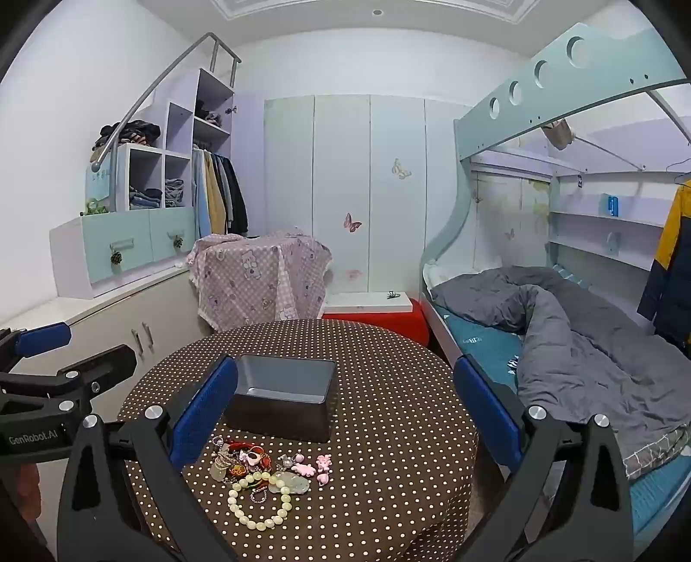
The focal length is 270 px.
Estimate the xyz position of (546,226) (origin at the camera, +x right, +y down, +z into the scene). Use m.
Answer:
(1.602, -0.438, 1.641)

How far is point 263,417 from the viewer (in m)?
0.274

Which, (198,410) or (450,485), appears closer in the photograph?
(198,410)

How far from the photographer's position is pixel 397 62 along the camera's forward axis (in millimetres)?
1437

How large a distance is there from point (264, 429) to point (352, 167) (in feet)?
5.539

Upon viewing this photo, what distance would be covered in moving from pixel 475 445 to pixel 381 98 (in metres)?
1.950

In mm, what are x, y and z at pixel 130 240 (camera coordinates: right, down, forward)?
(-835, -164, 791)

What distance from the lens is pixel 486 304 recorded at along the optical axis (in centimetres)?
118.7

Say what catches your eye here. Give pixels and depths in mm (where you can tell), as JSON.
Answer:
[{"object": "empty grey metal box", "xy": [281, 415], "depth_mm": 269}, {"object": "brown dotted cloth", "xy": [388, 410], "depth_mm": 331}, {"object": "pale bead bracelet", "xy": [258, 525]}]

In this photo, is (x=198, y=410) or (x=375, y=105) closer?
(x=198, y=410)

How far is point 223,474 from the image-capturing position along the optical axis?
208mm

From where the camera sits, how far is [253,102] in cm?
148.2

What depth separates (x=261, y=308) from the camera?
3.808 feet

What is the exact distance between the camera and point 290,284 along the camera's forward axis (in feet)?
3.722

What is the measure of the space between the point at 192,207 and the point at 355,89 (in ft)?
4.380

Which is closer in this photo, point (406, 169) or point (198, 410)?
point (198, 410)

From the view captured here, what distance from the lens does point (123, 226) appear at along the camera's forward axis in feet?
2.443

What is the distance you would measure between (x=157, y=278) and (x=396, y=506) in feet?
3.521
